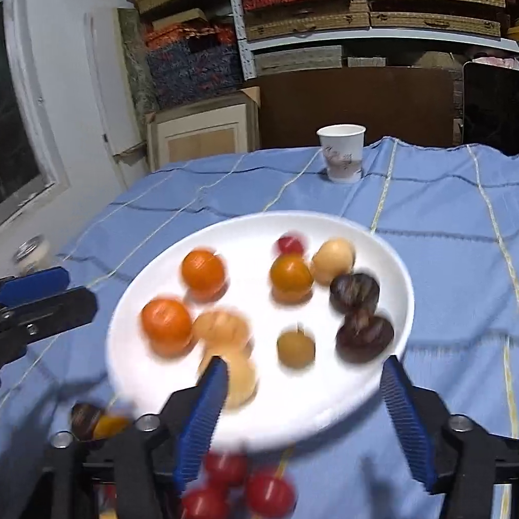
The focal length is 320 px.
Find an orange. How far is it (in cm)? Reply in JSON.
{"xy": [203, 269], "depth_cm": 26.8}
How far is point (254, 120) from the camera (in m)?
1.23
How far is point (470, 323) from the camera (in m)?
0.23
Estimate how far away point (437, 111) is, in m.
1.04
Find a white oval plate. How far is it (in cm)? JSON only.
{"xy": [294, 405], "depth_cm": 19.7}
